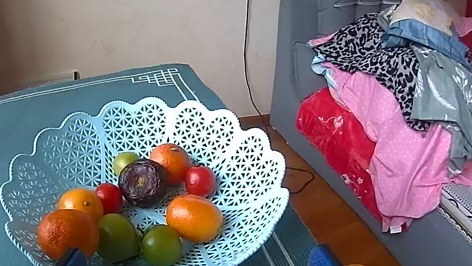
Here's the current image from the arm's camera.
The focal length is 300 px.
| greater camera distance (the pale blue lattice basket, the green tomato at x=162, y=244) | the pale blue lattice basket |
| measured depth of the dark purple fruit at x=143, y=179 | 0.24m |
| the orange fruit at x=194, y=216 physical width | 0.04m |
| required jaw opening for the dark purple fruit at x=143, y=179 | 0.04m |
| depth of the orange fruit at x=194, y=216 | 0.21m |
